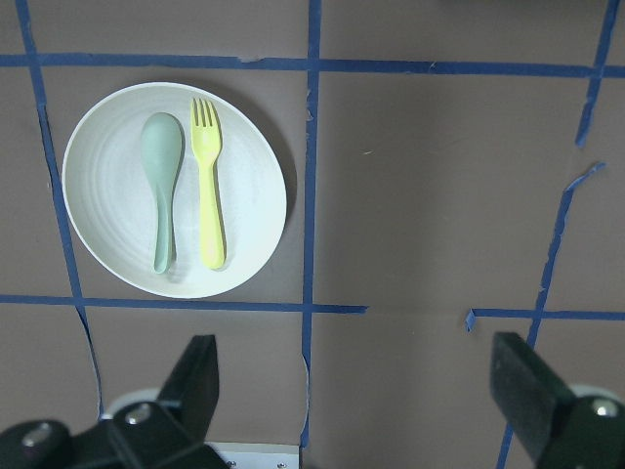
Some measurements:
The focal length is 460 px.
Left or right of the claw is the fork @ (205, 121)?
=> I'd say left.
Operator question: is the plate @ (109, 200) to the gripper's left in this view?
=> yes
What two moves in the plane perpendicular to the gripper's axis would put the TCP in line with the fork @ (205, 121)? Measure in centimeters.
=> It's 11.6 centimeters left and 8.4 centimeters up in the gripper's frame.
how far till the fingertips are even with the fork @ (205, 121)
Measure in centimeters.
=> The fork @ (205, 121) is 25.5 centimeters ahead.
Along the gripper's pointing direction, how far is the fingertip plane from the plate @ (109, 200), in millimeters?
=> That'd be 271 millimeters.
